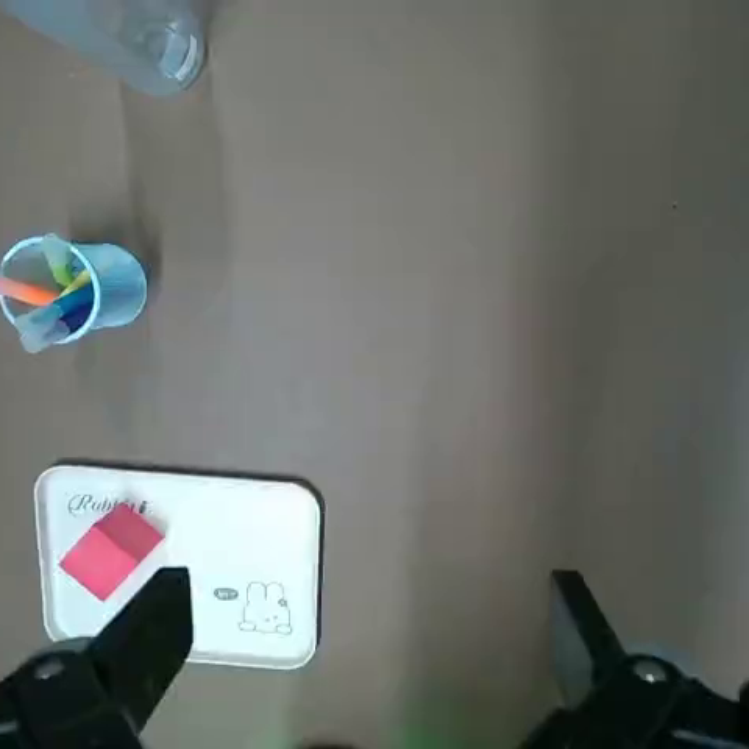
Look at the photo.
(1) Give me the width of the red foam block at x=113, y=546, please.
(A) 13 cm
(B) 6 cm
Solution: (B)
